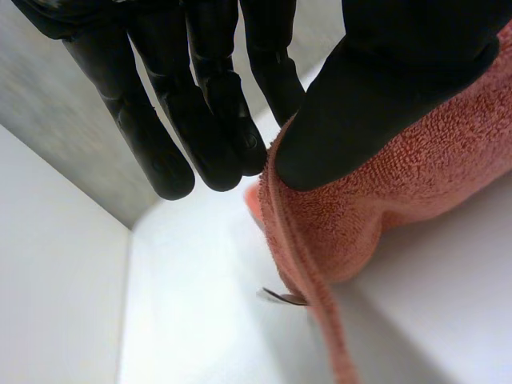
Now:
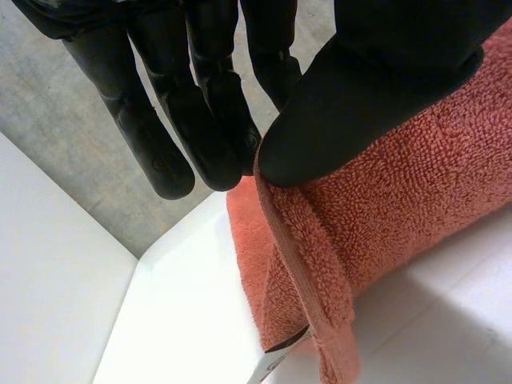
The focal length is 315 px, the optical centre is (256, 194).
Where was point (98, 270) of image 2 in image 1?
[104, 243]
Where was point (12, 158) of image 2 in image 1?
[16, 149]
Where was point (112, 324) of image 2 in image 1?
[124, 284]
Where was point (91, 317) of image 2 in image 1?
[110, 280]
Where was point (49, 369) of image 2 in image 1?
[94, 316]
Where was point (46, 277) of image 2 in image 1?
[72, 252]
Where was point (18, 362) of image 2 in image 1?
[76, 312]
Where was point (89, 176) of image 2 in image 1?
[83, 161]
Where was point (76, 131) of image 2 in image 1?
[70, 122]
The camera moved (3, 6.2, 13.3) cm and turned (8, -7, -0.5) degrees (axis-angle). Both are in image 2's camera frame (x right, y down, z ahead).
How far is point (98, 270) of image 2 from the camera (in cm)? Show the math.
In image 1: (104, 243)
Lens distortion: small
Without the rotation = (104, 243) rotated by (-8, 7, 0.5) degrees = (145, 285)
Disparity in x = 145 - 98 = 47 px
Pixels from centre = 145 - 256 = -111 px
Depth = (focal length × move right - pixels from centre × move ahead) / disparity = (315 × 3 - (-111) × 13.3) / 47 = (945 - (-1476.3)) / 47 = 2421.3 / 47 = 51.5 cm
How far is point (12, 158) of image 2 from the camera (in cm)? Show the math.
In image 1: (16, 149)
Lens distortion: small
Without the rotation = (16, 149) rotated by (-8, 7, 0.5) degrees = (74, 193)
Disparity in x = 74 - 12 = 62 px
Pixels from centre = 74 - 256 = -182 px
Depth = (focal length × move right - pixels from centre × move ahead) / disparity = (315 × 3 - (-182) × 13.3) / 62 = (945 - (-2420.6)) / 62 = 3365.6 / 62 = 54.3 cm
